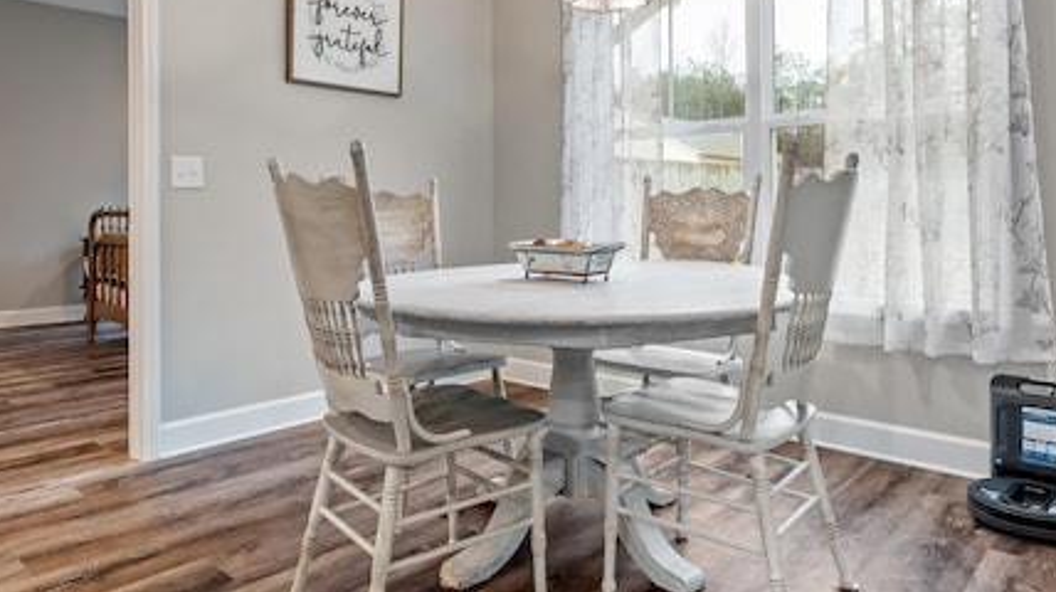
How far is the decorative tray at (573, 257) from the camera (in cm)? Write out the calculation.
Endpoints: (510, 245), (621, 251)
Real size ≈ 30.3 cm
Size in the image = √((621 - 510)² + (251 - 245)²) = 111 px
Focal length ≈ 740 px
Depth = focal length × real size / size in the image = 740 × 30.3 / 111 = 202.0 cm
